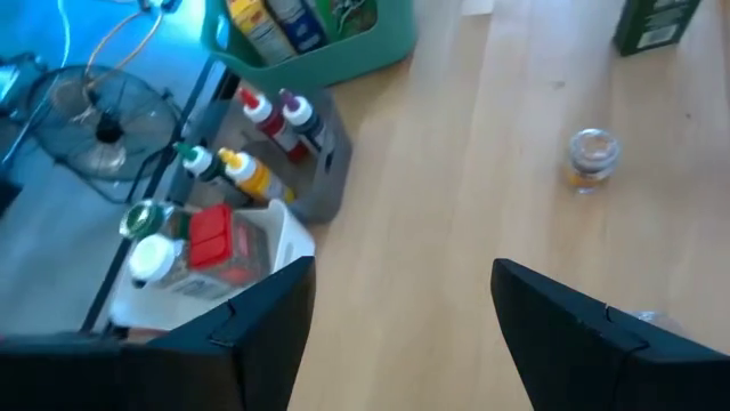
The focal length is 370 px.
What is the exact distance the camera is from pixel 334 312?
0.395 metres

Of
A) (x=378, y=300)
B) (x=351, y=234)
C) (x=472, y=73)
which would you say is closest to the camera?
(x=378, y=300)

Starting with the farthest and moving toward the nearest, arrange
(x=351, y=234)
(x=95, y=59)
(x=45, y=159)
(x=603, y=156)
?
(x=95, y=59)
(x=45, y=159)
(x=351, y=234)
(x=603, y=156)

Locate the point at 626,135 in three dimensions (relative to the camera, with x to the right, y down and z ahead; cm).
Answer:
(26.0, -7.4, 36.8)

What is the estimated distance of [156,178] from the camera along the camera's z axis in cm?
183.6

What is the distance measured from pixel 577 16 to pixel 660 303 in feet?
1.117

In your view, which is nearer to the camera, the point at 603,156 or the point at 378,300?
the point at 603,156

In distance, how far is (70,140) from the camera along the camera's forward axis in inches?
62.41

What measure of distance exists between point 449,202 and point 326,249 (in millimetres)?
149

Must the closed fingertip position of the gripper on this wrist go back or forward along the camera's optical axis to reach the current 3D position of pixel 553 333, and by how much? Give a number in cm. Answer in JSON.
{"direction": "back", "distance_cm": 3.4}

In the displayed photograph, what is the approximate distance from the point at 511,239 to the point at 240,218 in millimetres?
289

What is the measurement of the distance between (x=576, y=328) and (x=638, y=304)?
31.4cm

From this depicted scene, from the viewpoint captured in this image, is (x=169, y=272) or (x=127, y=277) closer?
(x=169, y=272)

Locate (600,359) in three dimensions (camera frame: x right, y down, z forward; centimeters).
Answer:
(4.0, 2.6, 6.2)

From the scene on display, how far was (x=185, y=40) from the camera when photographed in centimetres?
229.2

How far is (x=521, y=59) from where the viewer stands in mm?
444

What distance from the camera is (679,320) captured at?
297 mm

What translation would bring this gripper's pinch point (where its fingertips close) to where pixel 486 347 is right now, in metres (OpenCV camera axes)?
(0.098, 0.107, 0.225)

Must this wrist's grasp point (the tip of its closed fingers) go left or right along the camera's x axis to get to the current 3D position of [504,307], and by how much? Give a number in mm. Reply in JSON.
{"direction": "right", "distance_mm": 26}

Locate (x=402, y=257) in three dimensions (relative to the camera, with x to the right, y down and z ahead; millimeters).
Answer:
(36, 51, 395)

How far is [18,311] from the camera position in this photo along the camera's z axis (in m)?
1.794

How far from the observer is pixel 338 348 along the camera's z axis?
37.8cm

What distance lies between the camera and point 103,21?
2768 millimetres

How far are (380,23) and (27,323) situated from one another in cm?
222.0

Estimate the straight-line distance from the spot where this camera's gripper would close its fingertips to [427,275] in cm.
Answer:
27.7

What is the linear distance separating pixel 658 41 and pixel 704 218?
197mm

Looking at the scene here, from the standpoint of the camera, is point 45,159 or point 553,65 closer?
point 553,65
